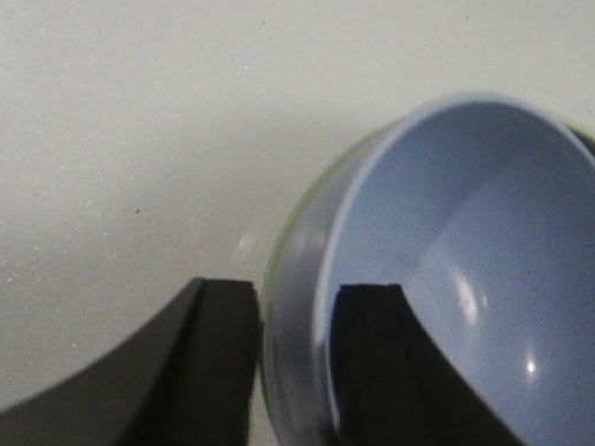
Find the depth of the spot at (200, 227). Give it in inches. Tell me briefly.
From where the picture was taken, the spot at (200, 227) is about 8.1 in away.
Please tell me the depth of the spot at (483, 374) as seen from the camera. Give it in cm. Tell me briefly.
The spot at (483, 374) lies at roughly 19.8 cm from the camera.
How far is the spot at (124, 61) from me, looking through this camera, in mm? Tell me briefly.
The spot at (124, 61) is at a depth of 207 mm.
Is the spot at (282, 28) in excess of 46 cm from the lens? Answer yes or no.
No.
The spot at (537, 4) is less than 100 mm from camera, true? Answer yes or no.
No.
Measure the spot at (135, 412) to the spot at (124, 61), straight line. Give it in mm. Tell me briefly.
Measured point to point, the spot at (135, 412) and the spot at (124, 61) are 164 mm apart.
